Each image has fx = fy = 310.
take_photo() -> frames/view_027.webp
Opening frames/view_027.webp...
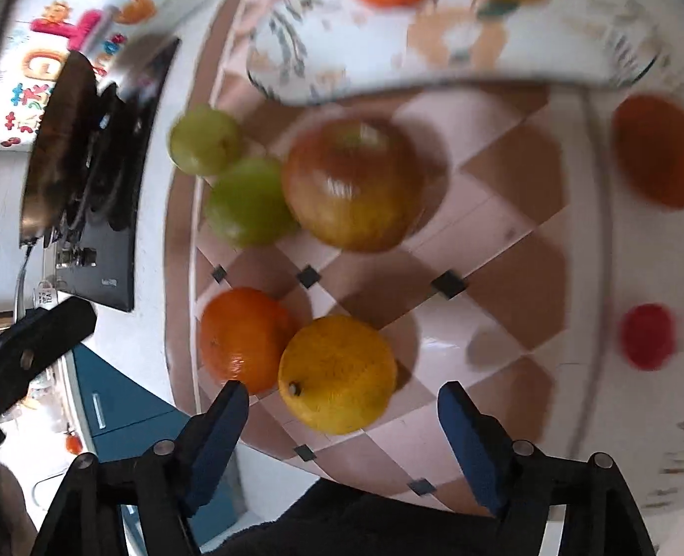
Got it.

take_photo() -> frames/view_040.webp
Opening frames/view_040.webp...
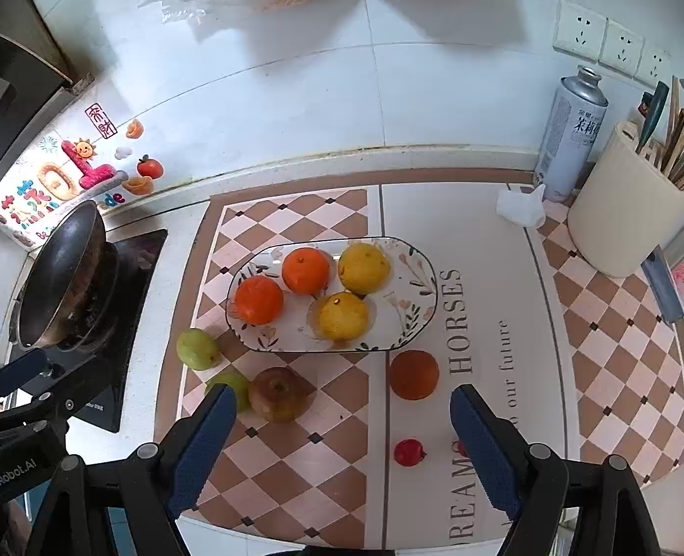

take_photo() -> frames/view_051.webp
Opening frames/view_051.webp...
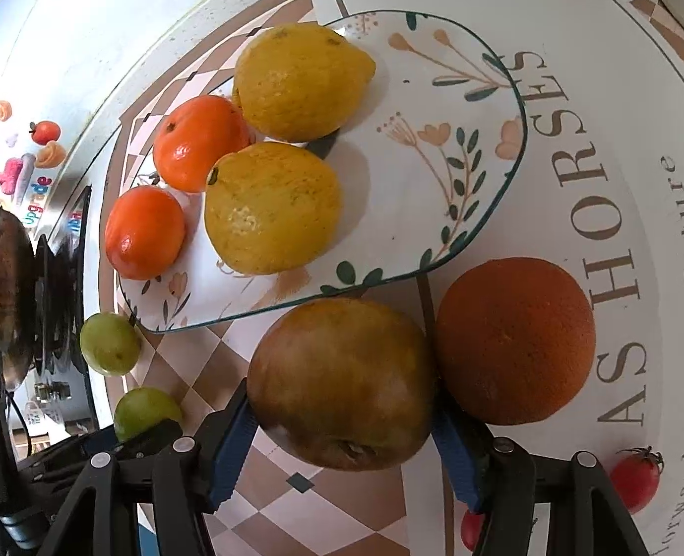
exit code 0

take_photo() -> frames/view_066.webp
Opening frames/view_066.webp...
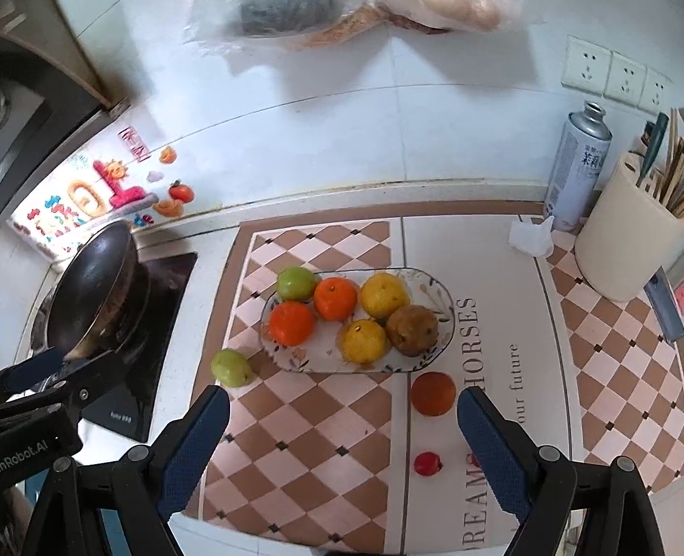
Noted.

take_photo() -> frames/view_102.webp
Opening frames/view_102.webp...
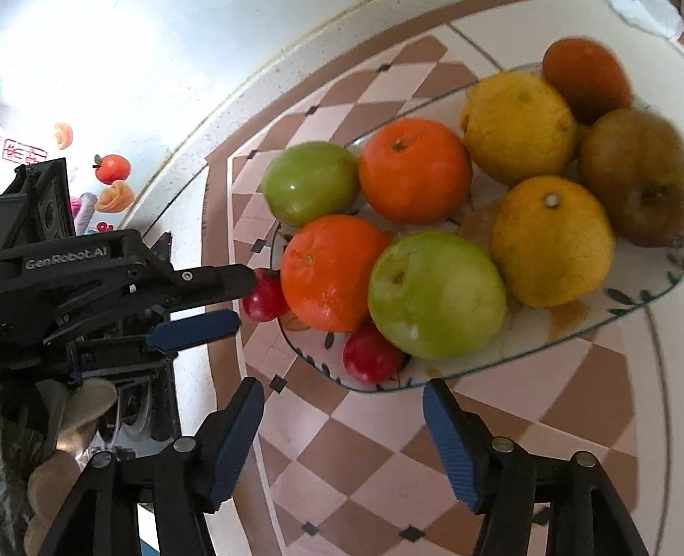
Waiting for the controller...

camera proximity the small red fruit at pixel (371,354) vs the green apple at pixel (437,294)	the green apple
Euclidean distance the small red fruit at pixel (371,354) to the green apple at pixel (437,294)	2.0 inches
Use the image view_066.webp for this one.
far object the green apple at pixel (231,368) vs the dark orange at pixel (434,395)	the green apple
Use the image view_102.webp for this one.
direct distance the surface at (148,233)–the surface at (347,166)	16.6 inches
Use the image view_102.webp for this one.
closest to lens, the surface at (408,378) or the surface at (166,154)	the surface at (408,378)
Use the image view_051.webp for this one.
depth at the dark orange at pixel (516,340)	2.8 inches
